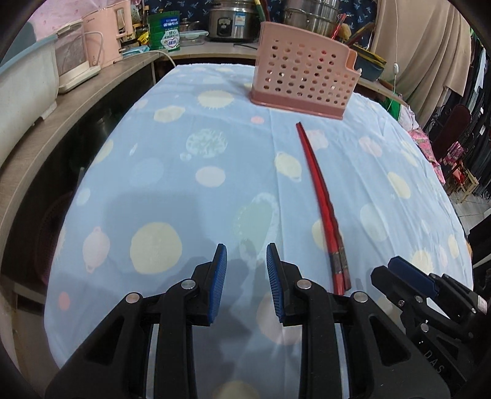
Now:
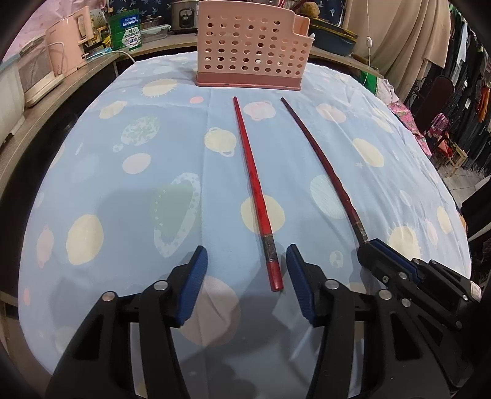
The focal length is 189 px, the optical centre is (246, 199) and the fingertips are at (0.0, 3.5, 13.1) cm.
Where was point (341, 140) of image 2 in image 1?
[379, 173]
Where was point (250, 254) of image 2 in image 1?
[319, 268]
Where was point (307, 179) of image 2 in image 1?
[358, 207]
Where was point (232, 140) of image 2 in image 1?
[297, 166]
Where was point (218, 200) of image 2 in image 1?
[295, 221]
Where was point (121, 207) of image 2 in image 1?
[200, 219]
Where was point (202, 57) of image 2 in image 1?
[262, 77]
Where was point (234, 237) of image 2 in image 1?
[309, 253]
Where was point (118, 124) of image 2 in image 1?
[179, 131]
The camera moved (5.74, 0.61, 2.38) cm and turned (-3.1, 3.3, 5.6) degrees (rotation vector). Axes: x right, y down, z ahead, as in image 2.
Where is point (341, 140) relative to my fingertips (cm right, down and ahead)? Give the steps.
Same point in image 1: (379, 173)
Lens distortion: too large to triangulate
Depth ≈ 21.0 cm
Right of the camera ≈ 12.2 cm
Down from the camera ≈ -7.5 cm
Offset = (right, down, depth) − fingertips = (12.2, -7.5, 21.0) − (0.0, 3.5, 13.1) = (12.2, -11.0, 7.9) cm
Is that point where the fingertips would close? no
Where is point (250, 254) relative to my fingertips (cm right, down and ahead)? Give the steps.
Same point in image 1: (319, 268)
Lens distortion: too large to triangulate
Depth ≈ 12.6 cm
Right of the camera = (x − centre x) × depth ÷ focal length = (250 − 246) × 12.6 ÷ 189 = 0.3 cm
Down from the camera = (y − centre y) × depth ÷ focal length = (254 − 199) × 12.6 ÷ 189 = 3.7 cm
Offset = (right, down, depth) − fingertips = (0.3, 3.7, 12.6) − (0.0, 3.5, 13.1) = (0.3, 0.2, -0.5) cm
Is that point where the fingertips would close? yes
